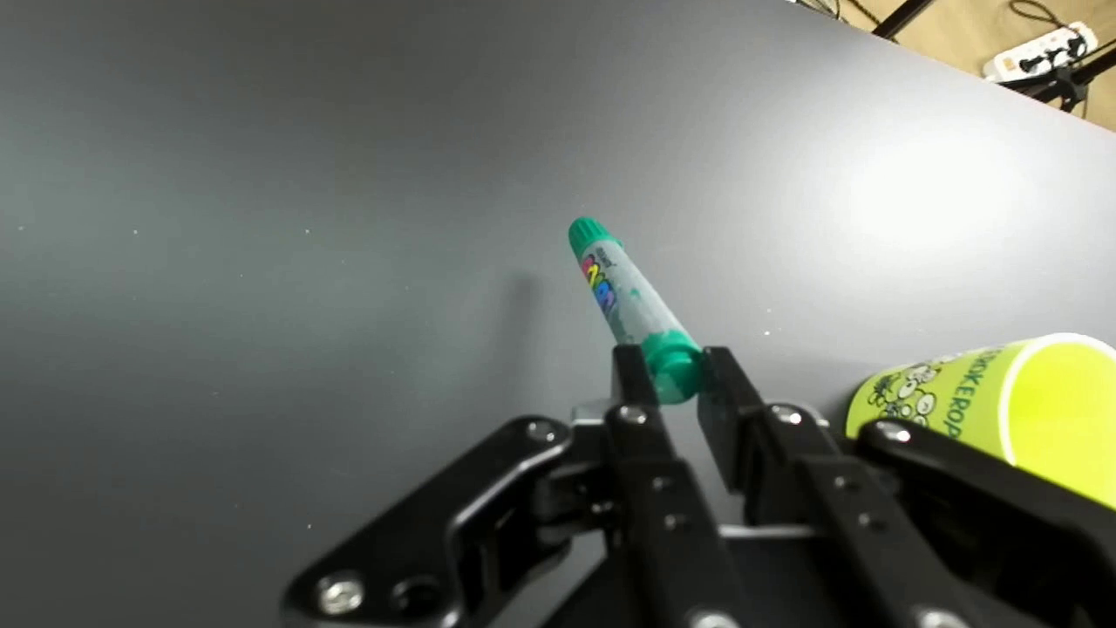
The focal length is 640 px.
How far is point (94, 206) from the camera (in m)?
0.28
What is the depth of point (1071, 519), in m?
0.10
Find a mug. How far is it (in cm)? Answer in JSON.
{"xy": [981, 393], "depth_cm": 27.5}
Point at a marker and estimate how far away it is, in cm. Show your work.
Location: (636, 300)
Edge pixels: (609, 327), (656, 292)
Span in pixels = √((656 − 609)² + (327 − 292)²) = 59 px
Real span ≈ 1.9 cm
Depth = focal length × real span / span in pixels = 640 × 1.9 / 59 = 20.6 cm
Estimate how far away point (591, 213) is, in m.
0.34
